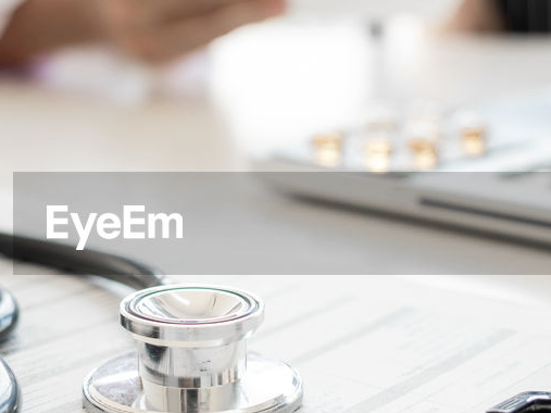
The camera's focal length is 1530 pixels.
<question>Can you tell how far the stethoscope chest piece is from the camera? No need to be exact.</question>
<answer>378 mm.</answer>
